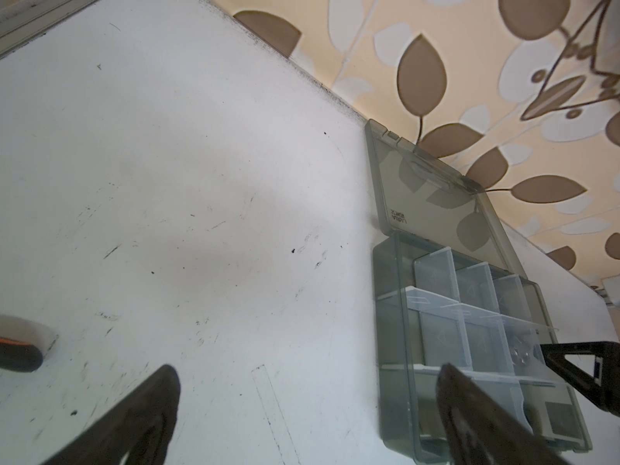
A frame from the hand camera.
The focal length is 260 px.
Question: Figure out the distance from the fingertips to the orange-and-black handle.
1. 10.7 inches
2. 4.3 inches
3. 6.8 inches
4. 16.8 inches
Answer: 3

